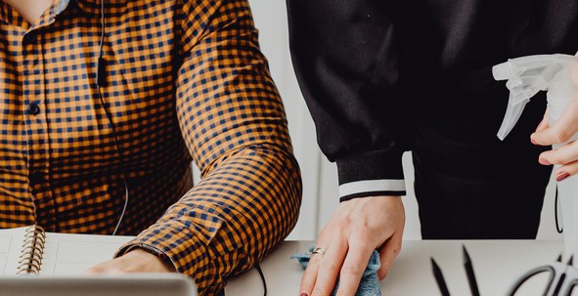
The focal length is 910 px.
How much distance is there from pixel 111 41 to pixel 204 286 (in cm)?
44

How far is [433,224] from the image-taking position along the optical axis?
1.40 metres

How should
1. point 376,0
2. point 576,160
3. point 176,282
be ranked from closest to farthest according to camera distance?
point 176,282
point 576,160
point 376,0

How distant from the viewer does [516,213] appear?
1.37 meters

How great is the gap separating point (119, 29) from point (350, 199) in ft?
1.38

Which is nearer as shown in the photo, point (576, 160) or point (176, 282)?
point (176, 282)

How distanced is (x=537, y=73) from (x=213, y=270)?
0.42 m

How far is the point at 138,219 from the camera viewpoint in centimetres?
141

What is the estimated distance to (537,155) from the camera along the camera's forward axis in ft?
4.34

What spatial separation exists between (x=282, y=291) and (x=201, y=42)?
420 millimetres

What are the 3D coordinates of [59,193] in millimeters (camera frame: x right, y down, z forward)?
(-346, 70, 1341)

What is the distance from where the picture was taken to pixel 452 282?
3.62 feet

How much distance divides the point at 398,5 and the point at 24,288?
0.80 metres

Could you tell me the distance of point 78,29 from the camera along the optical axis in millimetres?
1301

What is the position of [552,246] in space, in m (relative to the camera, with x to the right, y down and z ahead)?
(0.33, 0.12, 1.21)

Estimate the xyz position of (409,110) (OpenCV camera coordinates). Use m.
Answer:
(0.17, -0.05, 1.34)

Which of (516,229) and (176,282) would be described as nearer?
(176,282)

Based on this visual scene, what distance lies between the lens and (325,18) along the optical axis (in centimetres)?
126

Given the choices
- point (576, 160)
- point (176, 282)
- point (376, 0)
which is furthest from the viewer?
point (376, 0)

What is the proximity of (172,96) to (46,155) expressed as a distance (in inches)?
8.2

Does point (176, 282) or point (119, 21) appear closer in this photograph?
point (176, 282)

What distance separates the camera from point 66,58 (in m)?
1.29

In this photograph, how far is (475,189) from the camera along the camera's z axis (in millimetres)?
1336
